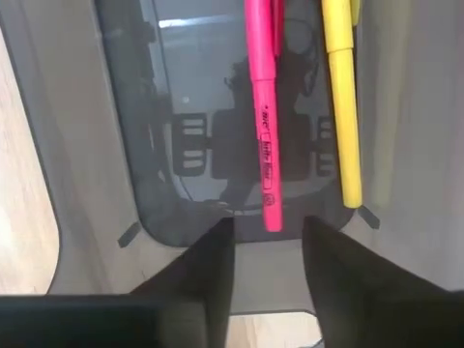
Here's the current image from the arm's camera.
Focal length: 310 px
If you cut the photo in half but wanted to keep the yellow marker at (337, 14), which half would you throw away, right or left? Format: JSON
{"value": "left"}
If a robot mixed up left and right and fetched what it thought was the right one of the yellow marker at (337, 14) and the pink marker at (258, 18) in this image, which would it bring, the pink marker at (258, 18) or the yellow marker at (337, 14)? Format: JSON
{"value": "the pink marker"}
